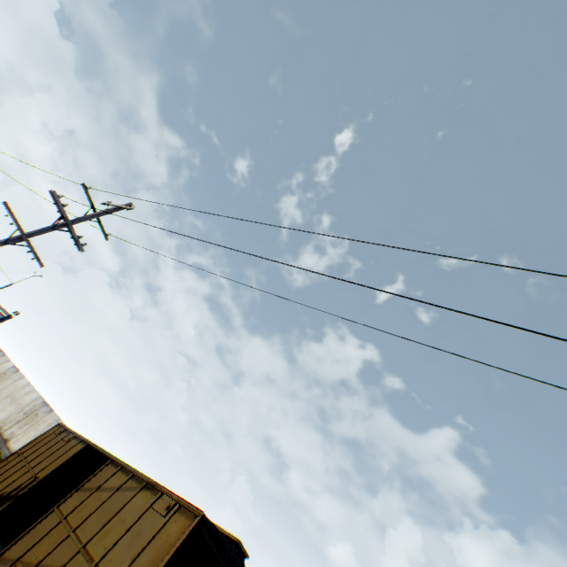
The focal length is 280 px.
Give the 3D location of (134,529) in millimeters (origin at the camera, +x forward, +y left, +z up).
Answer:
(6156, 3242, -5339)

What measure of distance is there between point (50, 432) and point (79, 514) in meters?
8.50

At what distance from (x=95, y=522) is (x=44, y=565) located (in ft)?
3.35

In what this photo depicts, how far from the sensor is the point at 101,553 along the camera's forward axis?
5910mm

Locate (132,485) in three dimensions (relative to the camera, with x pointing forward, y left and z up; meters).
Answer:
(7.52, 4.01, -5.37)

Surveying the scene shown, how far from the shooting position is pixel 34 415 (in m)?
21.0

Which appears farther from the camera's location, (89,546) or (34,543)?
(34,543)

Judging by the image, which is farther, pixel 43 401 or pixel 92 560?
pixel 43 401

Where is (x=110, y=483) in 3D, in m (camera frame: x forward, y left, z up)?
(8.01, 4.89, -5.64)

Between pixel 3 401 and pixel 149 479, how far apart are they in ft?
79.0

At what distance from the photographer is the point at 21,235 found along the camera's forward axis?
9547 millimetres

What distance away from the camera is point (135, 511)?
261 inches

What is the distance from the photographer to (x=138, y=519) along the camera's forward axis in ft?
20.9

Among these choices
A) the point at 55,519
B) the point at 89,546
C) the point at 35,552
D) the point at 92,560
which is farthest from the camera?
the point at 55,519

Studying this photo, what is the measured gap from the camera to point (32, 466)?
10.9 m

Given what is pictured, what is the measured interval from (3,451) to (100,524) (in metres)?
19.3

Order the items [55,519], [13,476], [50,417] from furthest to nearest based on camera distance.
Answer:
1. [50,417]
2. [13,476]
3. [55,519]

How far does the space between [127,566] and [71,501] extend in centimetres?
400

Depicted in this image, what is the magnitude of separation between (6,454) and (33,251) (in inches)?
699

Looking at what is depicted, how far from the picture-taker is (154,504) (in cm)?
654

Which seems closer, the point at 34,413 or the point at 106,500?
the point at 106,500

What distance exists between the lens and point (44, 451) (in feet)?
38.2

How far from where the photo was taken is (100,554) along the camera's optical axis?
19.4 feet
